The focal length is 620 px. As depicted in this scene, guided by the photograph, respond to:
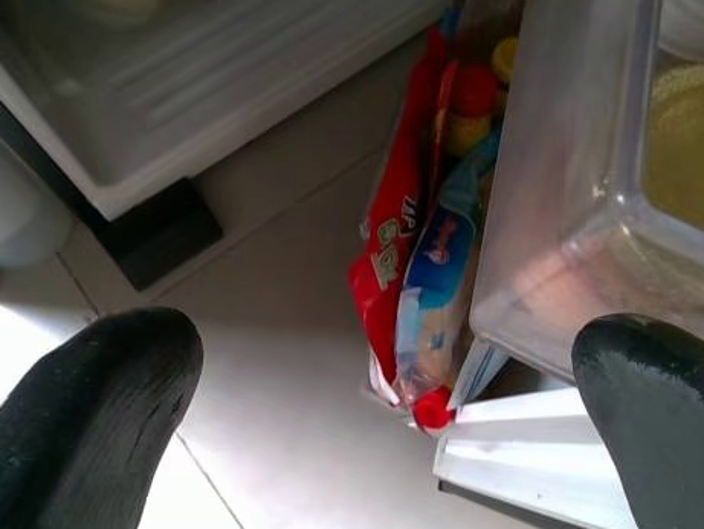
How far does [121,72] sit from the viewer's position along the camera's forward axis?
61.1 cm

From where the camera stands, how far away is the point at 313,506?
2.060 feet

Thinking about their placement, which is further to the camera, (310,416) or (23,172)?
(310,416)

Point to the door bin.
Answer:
(648, 170)

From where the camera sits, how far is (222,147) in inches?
26.02

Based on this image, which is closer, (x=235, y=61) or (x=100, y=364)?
(x=100, y=364)

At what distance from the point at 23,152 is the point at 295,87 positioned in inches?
11.06

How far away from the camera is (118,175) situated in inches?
23.68

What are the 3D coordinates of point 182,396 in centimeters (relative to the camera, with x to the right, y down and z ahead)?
(-2.7, 2.1, 9.9)

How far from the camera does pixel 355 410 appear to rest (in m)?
0.654

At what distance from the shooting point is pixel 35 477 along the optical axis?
0.057 m

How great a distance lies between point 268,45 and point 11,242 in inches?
12.86

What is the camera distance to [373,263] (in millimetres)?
438

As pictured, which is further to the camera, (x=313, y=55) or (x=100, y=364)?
(x=313, y=55)

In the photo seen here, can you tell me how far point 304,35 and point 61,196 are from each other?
29.9cm

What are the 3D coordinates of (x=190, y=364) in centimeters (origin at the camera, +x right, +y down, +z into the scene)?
(-2.6, 1.6, 10.0)

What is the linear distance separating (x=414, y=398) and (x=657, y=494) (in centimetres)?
37.0

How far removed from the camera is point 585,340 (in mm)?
101
